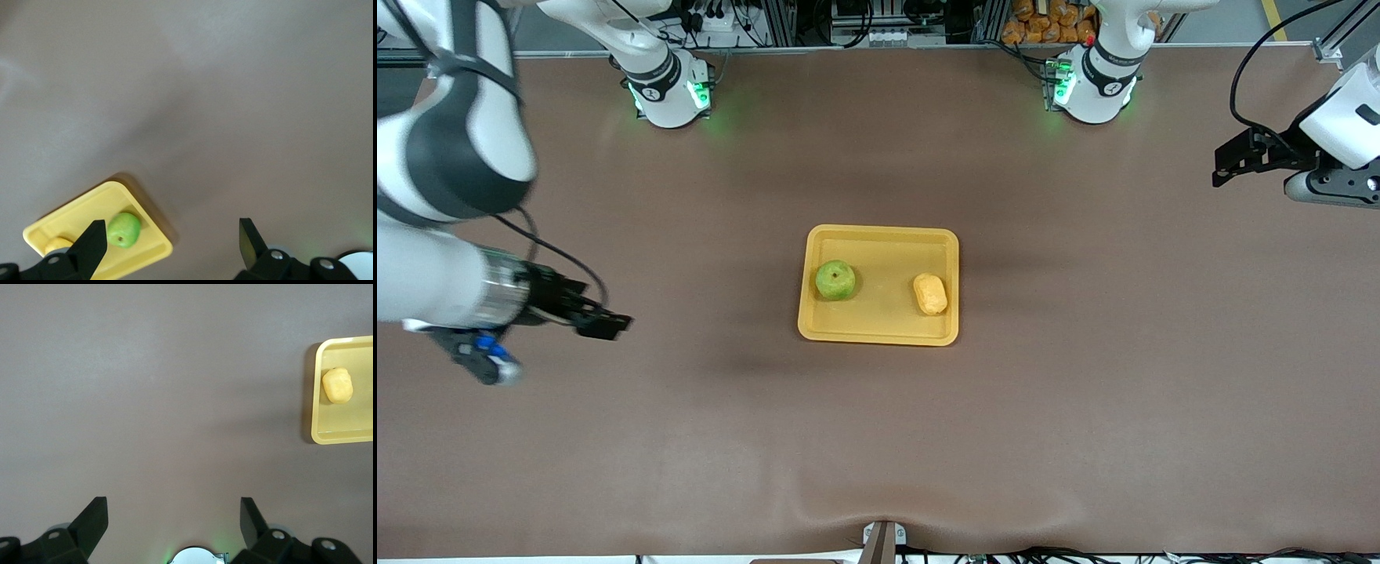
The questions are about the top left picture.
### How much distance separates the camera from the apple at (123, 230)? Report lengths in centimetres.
Its depth is about 52.9 cm.

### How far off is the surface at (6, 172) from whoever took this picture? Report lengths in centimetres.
Estimated at 56.3 cm.

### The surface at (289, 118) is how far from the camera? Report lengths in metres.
It's roughly 0.492 m from the lens.

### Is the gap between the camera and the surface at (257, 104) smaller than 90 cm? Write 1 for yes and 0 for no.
1

